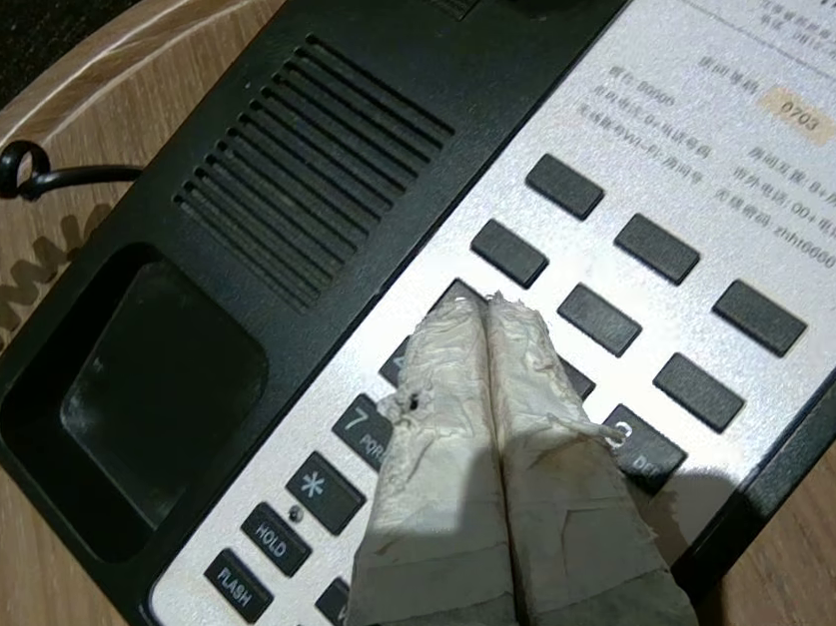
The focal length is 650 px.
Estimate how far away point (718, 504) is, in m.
0.113
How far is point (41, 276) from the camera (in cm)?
20.5
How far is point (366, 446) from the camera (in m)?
0.131
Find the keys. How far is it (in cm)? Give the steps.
Position in the image: (600, 320)
Edges: (567, 296), (632, 344)
Apparent size = sqrt((632 - 567)^2 + (344 - 296)^2) = 81 px
True size ≈ 1.5 cm
Distance from the camera = focal length * true size / apparent size = 650 * 1.5 / 81 = 12.0 cm
